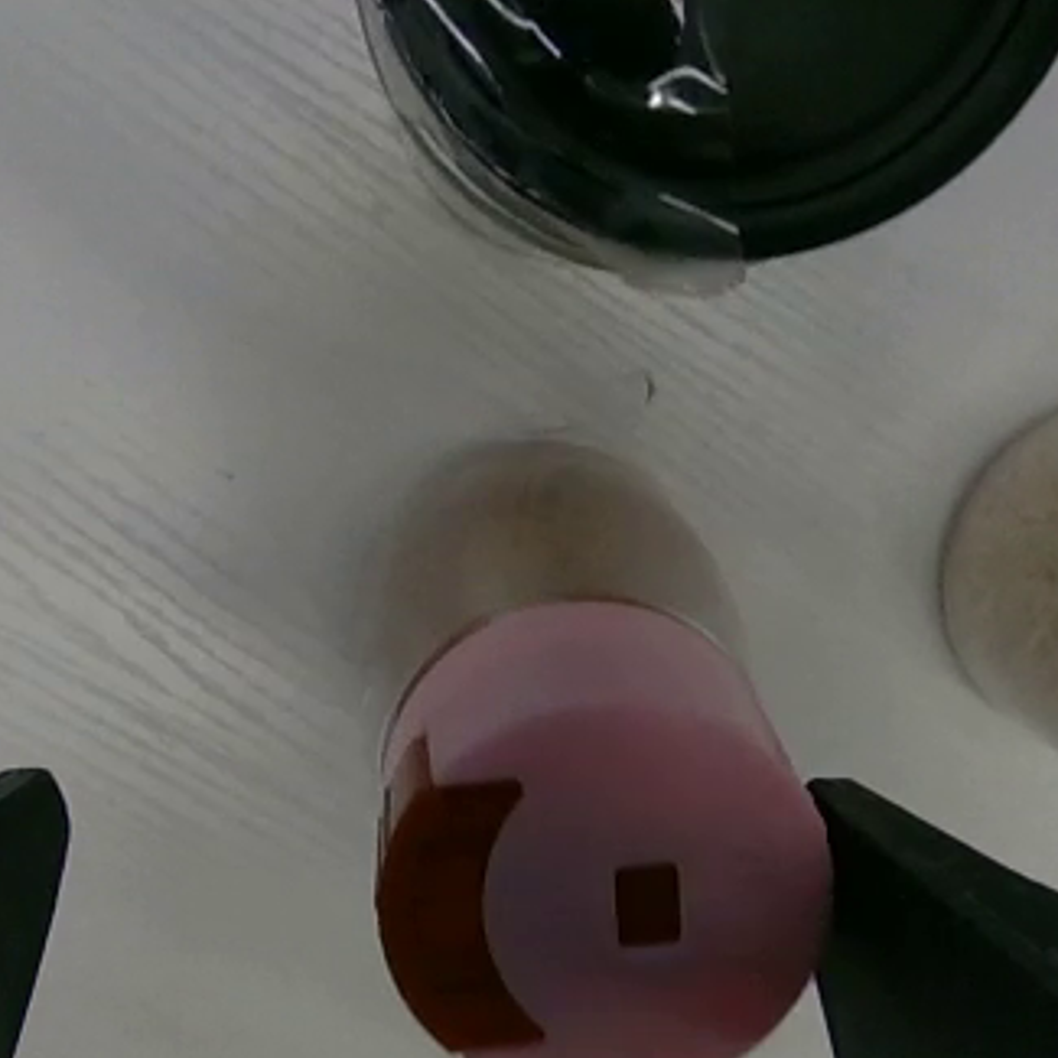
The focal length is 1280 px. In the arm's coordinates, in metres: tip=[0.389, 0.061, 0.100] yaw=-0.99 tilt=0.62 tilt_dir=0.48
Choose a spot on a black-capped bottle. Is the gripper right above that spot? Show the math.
Black-capped bottle: at (747, 17)
Spot straight below the gripper: (428, 800)
Gap right in the image ≈ 0.024 m
Gap up in the image ≈ 0.078 m
Image right, in the arm's axes = (cos(yaw), sin(yaw)) = (cos(-0.99), sin(-0.99)) = (0.549, -0.836)
Image up, in the arm's axes = (-sin(yaw), cos(yaw)) = (0.836, 0.549)
Move = gap right * image right + gap up * image up = 0.024 * (0.549, -0.836) + 0.078 * (0.836, 0.549) = (0.078, 0.023) m
New position = tip + move = (0.389, 0.061) + (0.078, 0.023) = (0.467, 0.084) m
Length of the move = sqrt(0.078^2 + 0.023^2) = 0.081 m
Lined up (within 0.02 m)? 0.081 >= 0.02, so no
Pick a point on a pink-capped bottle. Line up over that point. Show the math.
Pink-capped bottle: at (600, 893)
Spot straight below the gripper: (428, 800)
Gap right in the image ≈ 0.017 m
Gap up in the image ≈ 0.000 m
Image right, in the arm's axes = (cos(yaw), sin(yaw)) = (cos(-0.99), sin(-0.99)) = (0.549, -0.836)
Image up, in the arm's axes = (-sin(yaw), cos(yaw)) = (0.836, 0.549)
Move = gap right * image right + gap up * image up = 0.017 * (0.549, -0.836) + 0.000 * (0.836, 0.549) = (0.009, -0.014) m
New position = tip + move = (0.389, 0.061) + (0.009, -0.014) = (0.398, 0.047) m
Length of the move = sqrt(0.009^2 + (-0.014)^2) = 0.017 m
Lined up to begin with (within 0.02 m)? 0.017 < 0.02, so yes
